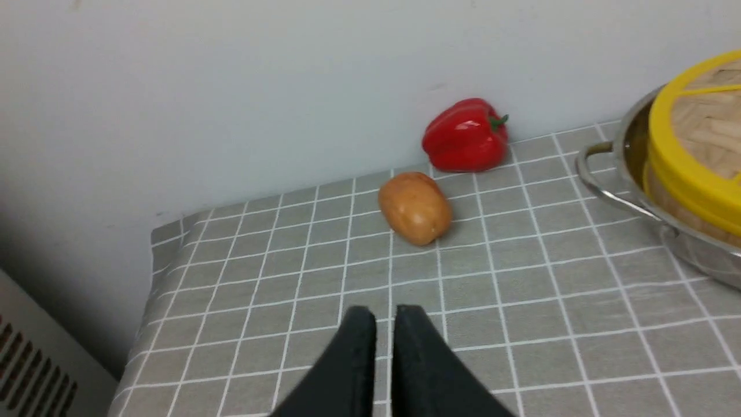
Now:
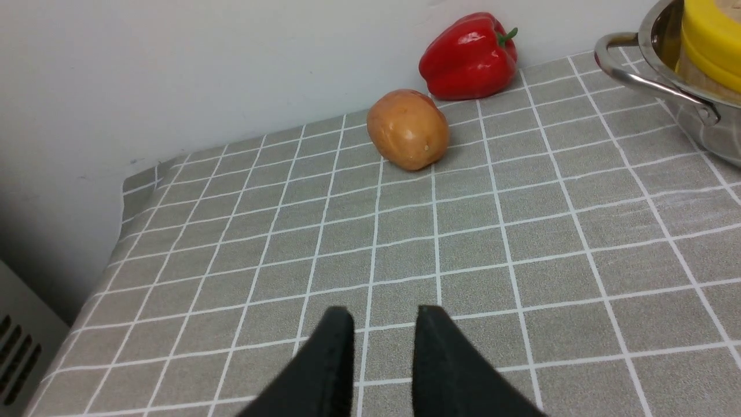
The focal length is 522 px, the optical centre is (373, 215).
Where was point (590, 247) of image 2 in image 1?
[574, 333]
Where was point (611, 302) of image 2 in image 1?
[591, 386]
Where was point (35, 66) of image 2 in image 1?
[72, 132]
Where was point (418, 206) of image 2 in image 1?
[427, 281]
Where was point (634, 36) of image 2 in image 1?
[609, 145]
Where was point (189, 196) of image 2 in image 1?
[217, 255]
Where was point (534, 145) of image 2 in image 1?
[525, 226]
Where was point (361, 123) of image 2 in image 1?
[370, 189]
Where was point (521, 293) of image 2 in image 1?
[518, 374]
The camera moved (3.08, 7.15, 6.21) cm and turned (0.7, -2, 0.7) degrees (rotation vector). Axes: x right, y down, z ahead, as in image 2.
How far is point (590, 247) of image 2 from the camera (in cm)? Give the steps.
Match in image 1: (574, 333)
Lens distortion: small
Corrected for the turn = (574, 333) rotated by (-0.7, 2, -0.7) degrees = (597, 339)
Parallax in y = 339 − 247 = 92 px
Pixels from centre = 339 − 215 = 124 px
Depth = (focal length × move down − pixels from centre × move ahead) ÷ parallax = (522 × 7.15 − 124 × 6.21) ÷ 92 = (3732.3 − 770.04) ÷ 92 = 2962.26 ÷ 92 = 32.2 cm
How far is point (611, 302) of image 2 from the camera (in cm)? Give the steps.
Match in image 1: (591, 386)
Lens distortion: small
Corrected for the turn = (591, 386) rotated by (-0.7, 2, -0.7) degrees = (616, 393)
Parallax in y = 393 − 302 = 91 px
Pixels from centre = 393 − 215 = 178 px
Depth = (focal length × move down − pixels from centre × move ahead) ÷ parallax = (522 × 7.15 − 178 × 6.21) ÷ 91 = (3732.3 − 1105.38) ÷ 91 = 2626.92 ÷ 91 = 28.9 cm
